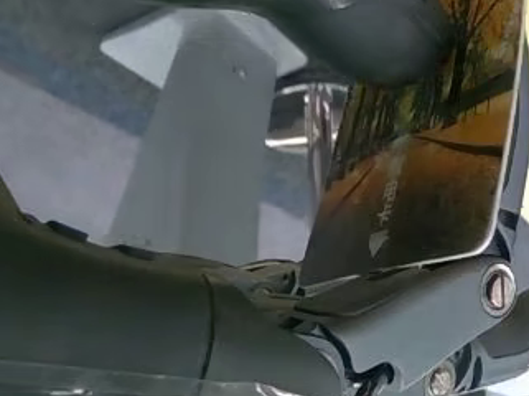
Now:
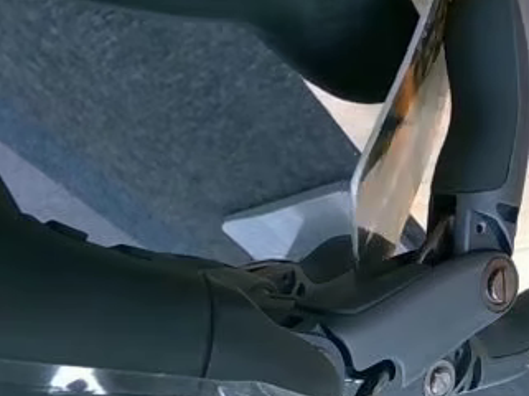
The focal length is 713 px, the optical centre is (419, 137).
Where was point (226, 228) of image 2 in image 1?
[106, 50]
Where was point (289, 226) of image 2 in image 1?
[171, 39]
